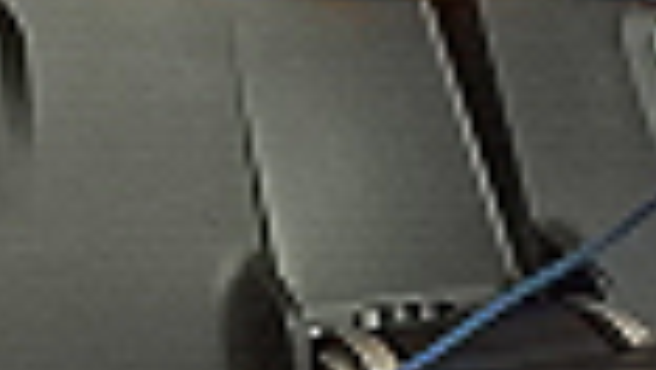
what is distance of the spot at pixel <407, 315> to the camera
(in mm) -> 476 millimetres
In this image, which is closer: the spot at pixel <391, 248> or the spot at pixel <559, 21>? -> The spot at pixel <391, 248>
Calculate the distance from the spot at pixel <391, 248> to the spot at pixel <424, 273>. (in mm) -> 28 millimetres
the spot at pixel <256, 264> vs the spot at pixel <424, 273>, which is further away -> The spot at pixel <424, 273>
Given the spot at pixel <214, 248> and the spot at pixel <349, 130>, return the one closer to the camera. -> The spot at pixel <214, 248>
